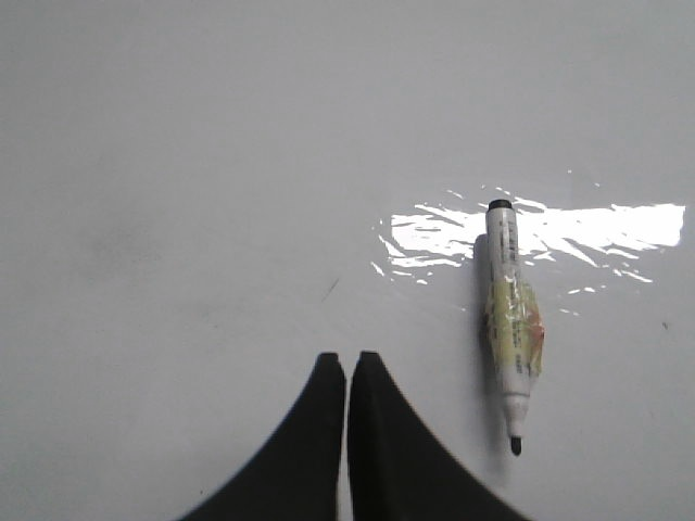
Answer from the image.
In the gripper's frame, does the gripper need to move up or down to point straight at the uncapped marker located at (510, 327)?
down
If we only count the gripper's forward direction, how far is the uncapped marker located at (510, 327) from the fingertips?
13.5 centimeters
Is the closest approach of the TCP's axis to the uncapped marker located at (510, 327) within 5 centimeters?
no
